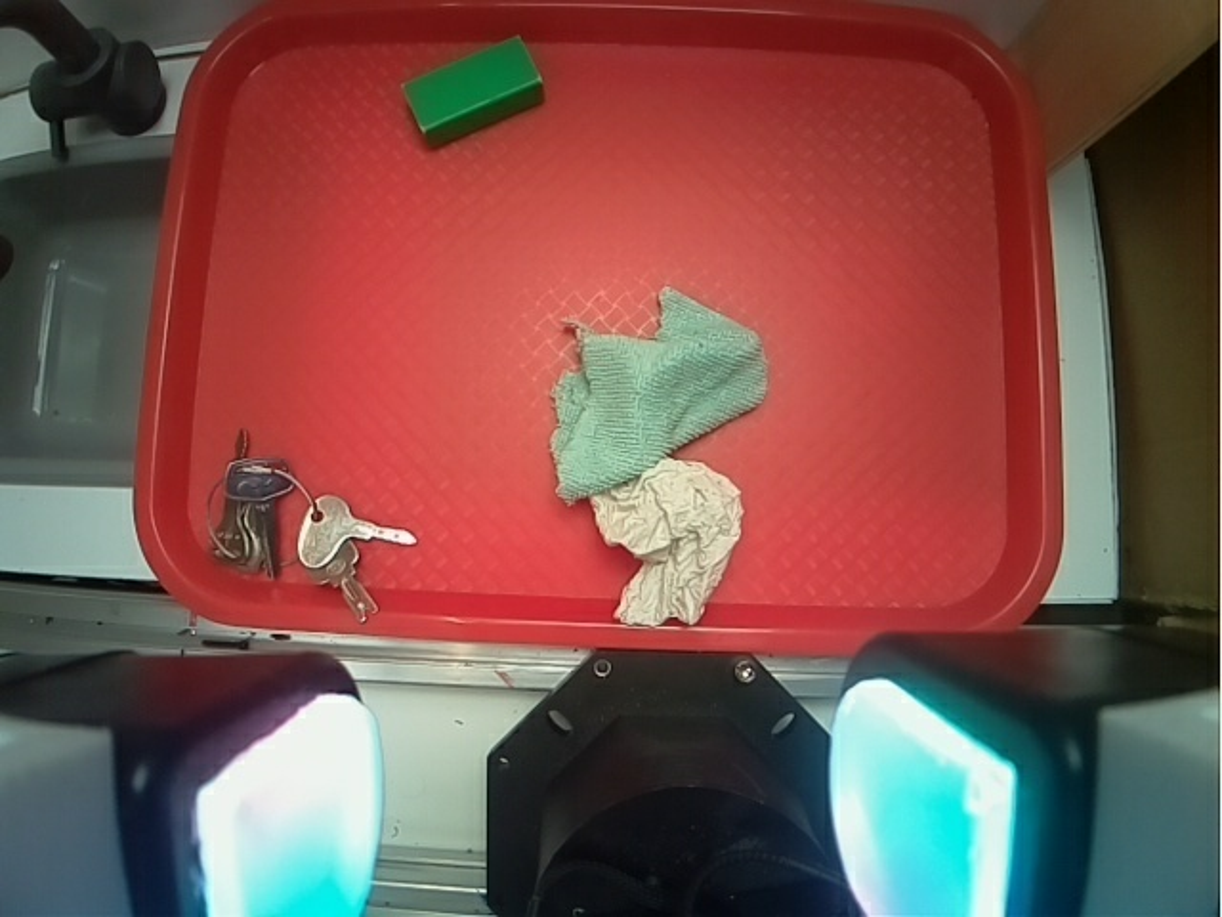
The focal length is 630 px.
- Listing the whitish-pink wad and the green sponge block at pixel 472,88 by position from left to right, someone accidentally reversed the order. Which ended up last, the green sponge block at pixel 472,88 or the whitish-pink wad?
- The green sponge block.
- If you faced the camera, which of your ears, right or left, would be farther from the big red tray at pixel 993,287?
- Right.
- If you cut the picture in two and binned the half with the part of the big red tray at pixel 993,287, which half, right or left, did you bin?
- Right.
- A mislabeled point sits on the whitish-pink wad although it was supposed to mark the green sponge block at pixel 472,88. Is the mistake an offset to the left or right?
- Right.
